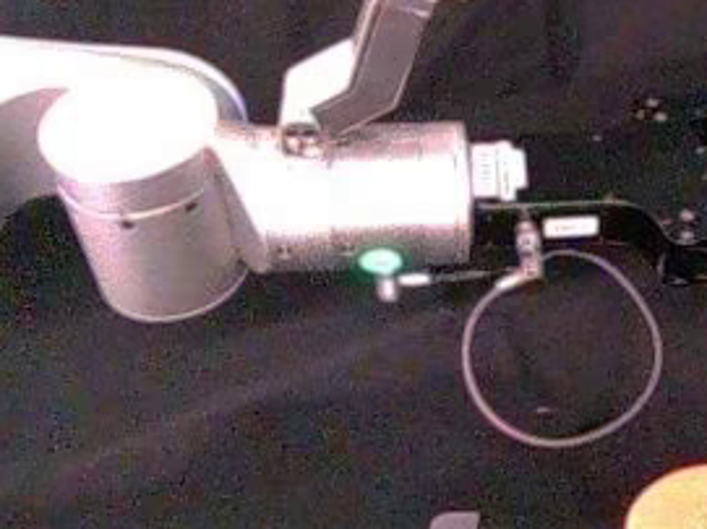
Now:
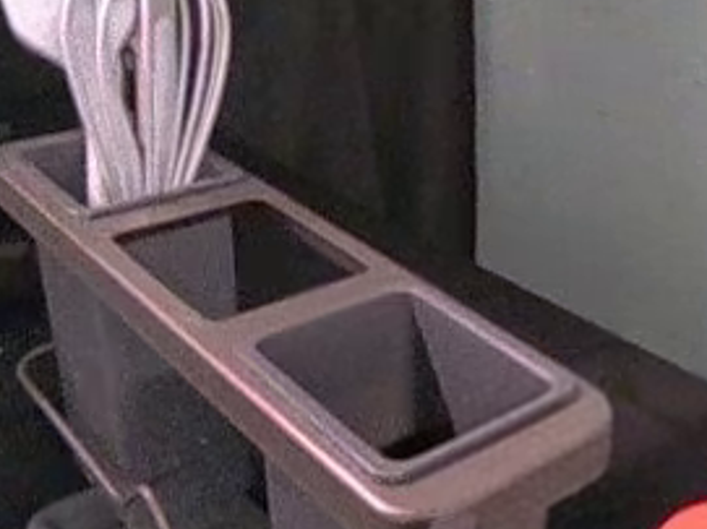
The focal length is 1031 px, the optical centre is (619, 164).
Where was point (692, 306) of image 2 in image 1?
out of view
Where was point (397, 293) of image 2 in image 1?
out of view
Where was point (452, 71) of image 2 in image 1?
out of view
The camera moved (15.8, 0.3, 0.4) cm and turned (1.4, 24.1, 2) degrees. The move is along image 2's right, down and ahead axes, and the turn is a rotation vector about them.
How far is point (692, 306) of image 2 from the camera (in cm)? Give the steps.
Match in image 1: out of view, so can't triangulate
Depth ≈ 91.5 cm
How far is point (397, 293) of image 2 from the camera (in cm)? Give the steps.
Match in image 1: out of view, so can't triangulate
Depth ≈ 26.1 cm
